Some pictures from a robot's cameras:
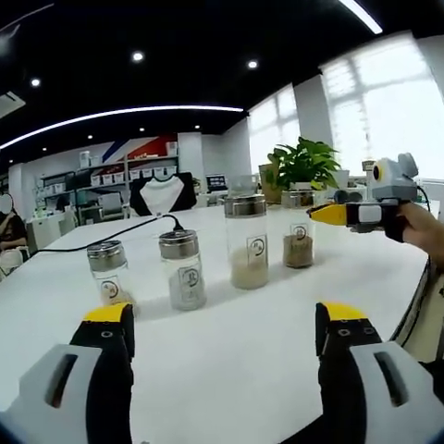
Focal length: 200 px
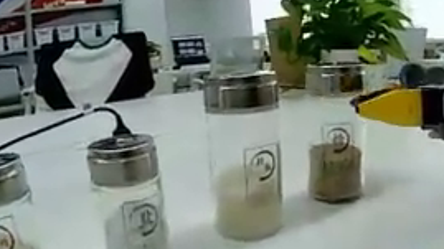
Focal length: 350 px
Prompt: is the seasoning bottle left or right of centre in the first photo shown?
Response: Right

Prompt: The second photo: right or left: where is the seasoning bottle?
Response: Right

